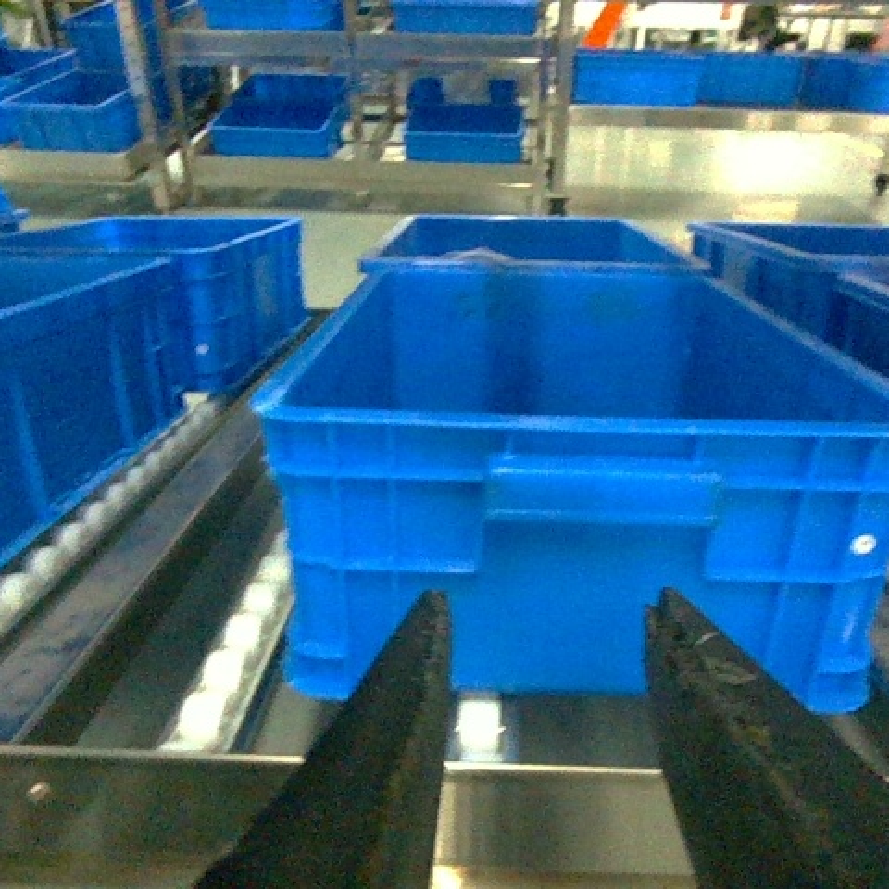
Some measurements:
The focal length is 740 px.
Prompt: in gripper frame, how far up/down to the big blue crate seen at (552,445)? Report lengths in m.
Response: Down: 0.087 meters

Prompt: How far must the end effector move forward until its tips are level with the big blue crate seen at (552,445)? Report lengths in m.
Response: Roughly 0.206 meters

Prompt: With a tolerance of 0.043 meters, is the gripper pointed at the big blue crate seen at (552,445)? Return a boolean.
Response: False

